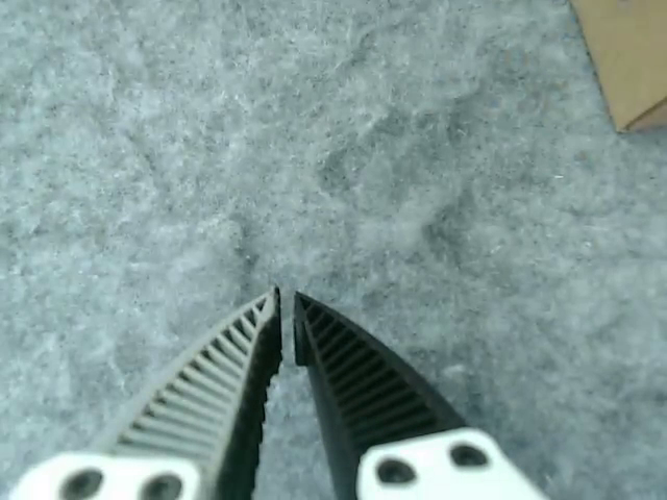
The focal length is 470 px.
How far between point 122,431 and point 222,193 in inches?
3.92

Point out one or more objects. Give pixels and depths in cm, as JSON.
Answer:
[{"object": "box", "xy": [627, 61], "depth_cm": 16.1}]

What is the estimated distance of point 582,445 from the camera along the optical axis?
0.157 m

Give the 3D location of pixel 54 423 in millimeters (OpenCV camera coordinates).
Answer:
(-89, 58, 157)

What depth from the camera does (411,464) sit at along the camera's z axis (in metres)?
0.074

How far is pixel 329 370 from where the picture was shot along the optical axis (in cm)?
10.4

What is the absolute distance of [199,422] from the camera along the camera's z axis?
0.087 metres

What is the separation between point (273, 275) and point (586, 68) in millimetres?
139

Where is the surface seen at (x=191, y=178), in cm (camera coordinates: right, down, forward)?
(-4.8, -2.4, 17.0)

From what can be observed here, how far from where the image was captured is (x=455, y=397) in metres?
0.151

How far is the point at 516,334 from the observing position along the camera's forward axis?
0.164m

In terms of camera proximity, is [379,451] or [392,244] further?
[392,244]

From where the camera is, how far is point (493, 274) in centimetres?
16.8

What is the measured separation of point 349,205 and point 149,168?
0.073m

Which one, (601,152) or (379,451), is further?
(601,152)

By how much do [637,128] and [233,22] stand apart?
151mm

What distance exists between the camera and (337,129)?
0.173 metres
